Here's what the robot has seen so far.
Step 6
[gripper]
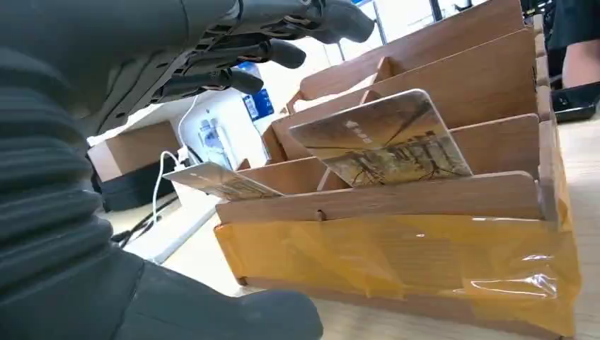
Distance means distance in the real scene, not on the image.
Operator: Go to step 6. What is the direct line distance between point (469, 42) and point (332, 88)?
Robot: 13.4 cm
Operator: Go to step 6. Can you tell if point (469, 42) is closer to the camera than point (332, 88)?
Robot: Yes
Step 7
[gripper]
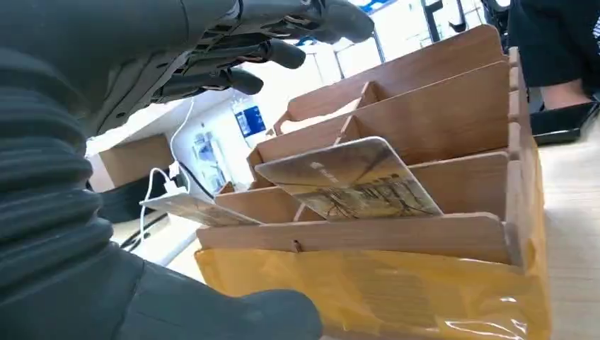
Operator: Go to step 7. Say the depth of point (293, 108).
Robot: 34.2 cm
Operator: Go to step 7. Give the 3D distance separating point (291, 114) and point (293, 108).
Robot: 0.8 cm
